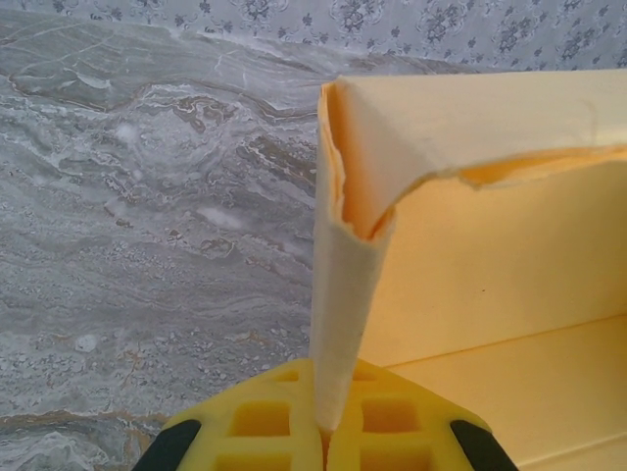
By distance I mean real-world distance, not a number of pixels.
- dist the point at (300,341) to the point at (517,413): 5.6 inches
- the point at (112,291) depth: 9.1 inches
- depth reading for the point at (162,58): 14.6 inches
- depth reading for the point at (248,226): 11.0 inches
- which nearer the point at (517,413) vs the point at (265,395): The point at (265,395)
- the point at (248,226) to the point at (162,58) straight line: 8.4 inches
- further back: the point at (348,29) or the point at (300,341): The point at (348,29)
